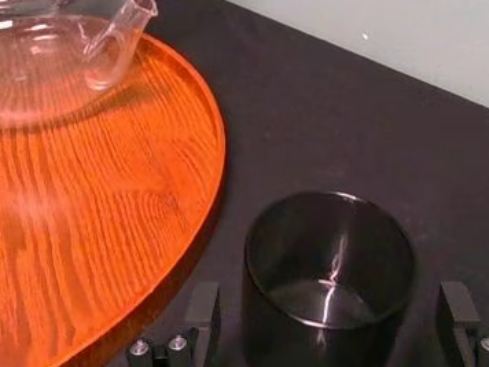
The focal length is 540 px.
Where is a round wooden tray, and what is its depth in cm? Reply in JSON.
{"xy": [40, 243], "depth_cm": 25.5}
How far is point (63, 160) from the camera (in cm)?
30.3
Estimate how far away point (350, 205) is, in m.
0.226
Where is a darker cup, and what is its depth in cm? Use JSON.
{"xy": [327, 257], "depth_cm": 24.7}
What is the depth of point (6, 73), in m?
0.292
